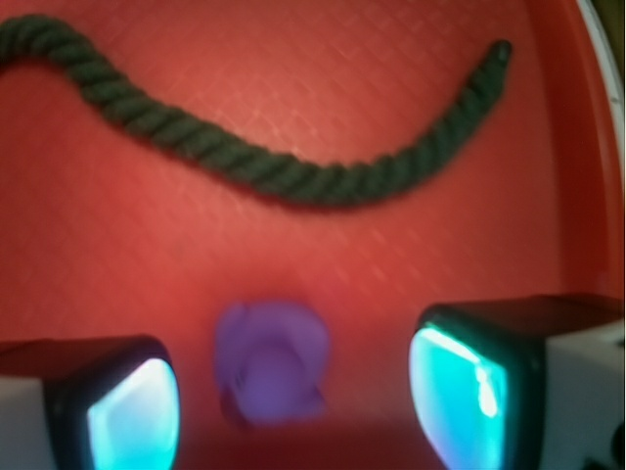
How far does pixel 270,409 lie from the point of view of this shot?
0.079 m
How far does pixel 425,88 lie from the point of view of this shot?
0.102 m
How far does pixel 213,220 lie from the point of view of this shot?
0.097 m
